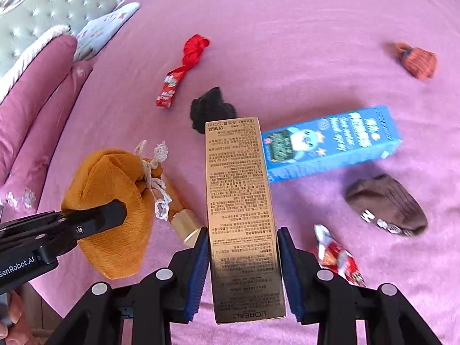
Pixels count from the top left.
<question>If the red-white wrapper were pushed to the right in the image, would it end up nearer the photo's centre? Format: JSON</question>
<answer>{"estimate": "no"}</answer>
<question>Split the photo with one vertical cut so the brown sock at (387,206) and the gold cap at (181,213) land in different parts: is the gold cap at (181,213) in the left or right part? Format: JSON</question>
<answer>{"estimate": "left"}</answer>
<question>In a horizontally mirrored copy of this shot, the brown sock at (387,206) sits on which side of the gold cap at (181,213), right or left? Format: JSON</question>
<answer>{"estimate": "left"}</answer>
<question>First claim: the gold cap at (181,213) is not nearer the camera than the red-white wrapper. Second claim: the red-white wrapper is not nearer the camera than the gold cap at (181,213). Which is mistaken, the second claim or the first claim? Format: JSON</question>
<answer>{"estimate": "the second claim"}</answer>
<question>Suppose a robot must pull the red-white wrapper, not push it, so it ends up further off-centre in the image. Which side of the red-white wrapper should the gripper hold, right or left? Format: JSON</question>
<answer>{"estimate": "right"}</answer>
<question>If the blue carton at (330,141) were dragged vertically to the bottom of the photo, would the bottom-right quarter contain it? Format: JSON</question>
<answer>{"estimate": "yes"}</answer>
